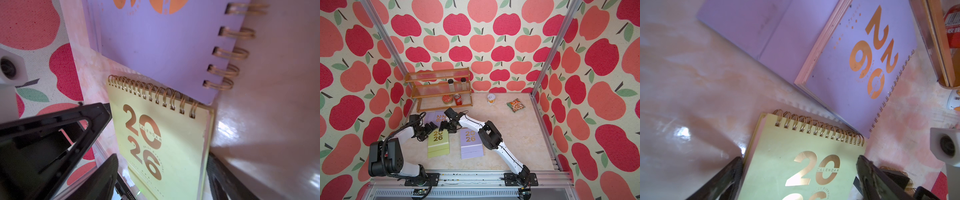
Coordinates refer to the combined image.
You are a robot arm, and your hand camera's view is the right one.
my fingertips and the calendar at <795, 164>, less than 3.9 cm apart? yes
